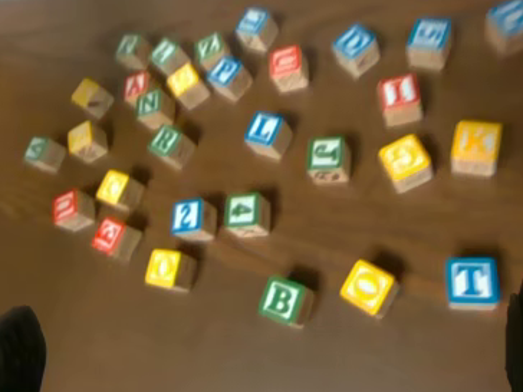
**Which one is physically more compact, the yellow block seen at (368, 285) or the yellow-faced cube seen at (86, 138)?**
The yellow block.

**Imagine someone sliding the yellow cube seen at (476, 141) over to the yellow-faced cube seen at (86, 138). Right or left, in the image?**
Left.

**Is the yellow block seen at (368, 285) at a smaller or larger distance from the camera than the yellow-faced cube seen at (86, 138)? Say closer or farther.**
Closer.

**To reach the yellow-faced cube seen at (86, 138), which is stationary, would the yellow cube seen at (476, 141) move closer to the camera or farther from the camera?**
Farther.

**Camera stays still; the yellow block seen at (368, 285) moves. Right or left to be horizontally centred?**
Left.

